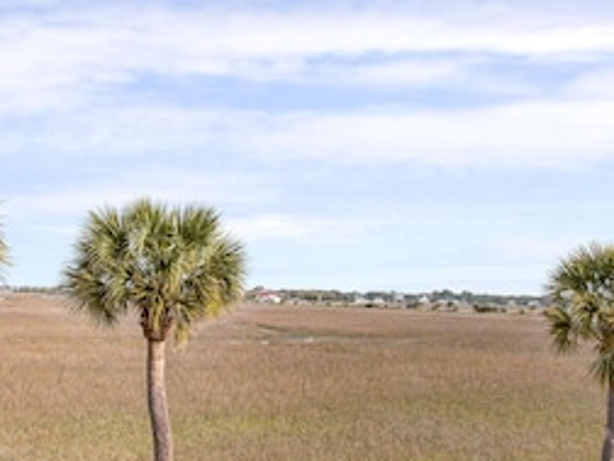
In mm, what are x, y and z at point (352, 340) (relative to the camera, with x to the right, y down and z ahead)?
(3513, 8780, 73586)

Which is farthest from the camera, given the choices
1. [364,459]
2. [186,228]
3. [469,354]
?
[469,354]

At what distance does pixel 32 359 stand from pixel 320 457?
2835 cm

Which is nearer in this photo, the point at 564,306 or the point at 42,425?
the point at 564,306

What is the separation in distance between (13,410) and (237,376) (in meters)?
14.4

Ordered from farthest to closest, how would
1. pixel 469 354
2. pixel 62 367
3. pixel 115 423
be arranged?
pixel 469 354 → pixel 62 367 → pixel 115 423

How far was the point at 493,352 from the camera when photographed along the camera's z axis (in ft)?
212

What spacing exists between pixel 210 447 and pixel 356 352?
3347cm

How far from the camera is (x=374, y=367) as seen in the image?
5424 centimetres

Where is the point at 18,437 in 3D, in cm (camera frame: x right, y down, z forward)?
(-983, 706, 3066)

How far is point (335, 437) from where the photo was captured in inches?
1257

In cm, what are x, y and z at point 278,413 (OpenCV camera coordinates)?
(-115, 736, 3683)

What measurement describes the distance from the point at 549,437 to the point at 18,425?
1909 cm

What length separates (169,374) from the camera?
4818cm

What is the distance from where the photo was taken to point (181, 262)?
11.9m

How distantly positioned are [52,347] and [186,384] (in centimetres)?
1821

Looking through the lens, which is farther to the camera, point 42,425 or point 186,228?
point 42,425

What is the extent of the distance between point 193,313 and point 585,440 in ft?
80.3

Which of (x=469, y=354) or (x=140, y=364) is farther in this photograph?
(x=469, y=354)

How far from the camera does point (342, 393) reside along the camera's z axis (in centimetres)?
4289

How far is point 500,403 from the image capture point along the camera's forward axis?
41.3 meters

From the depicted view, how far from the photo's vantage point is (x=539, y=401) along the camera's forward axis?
1659 inches

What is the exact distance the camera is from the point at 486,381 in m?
48.2
